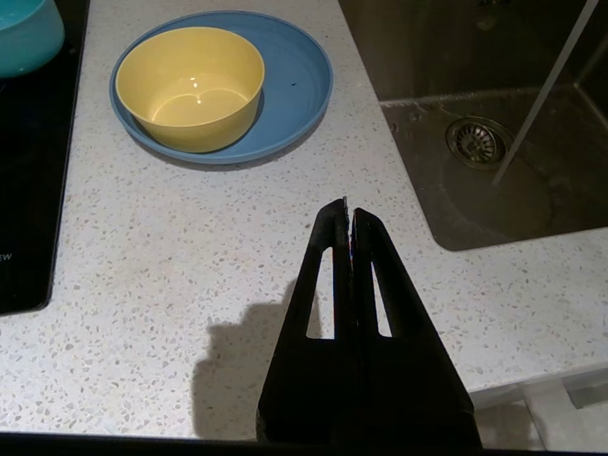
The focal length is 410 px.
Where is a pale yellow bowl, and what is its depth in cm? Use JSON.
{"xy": [190, 75], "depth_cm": 37.3}
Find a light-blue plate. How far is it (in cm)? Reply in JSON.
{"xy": [297, 87], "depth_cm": 38.1}
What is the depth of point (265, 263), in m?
0.299
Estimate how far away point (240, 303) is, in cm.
28.4
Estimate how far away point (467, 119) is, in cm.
68.2
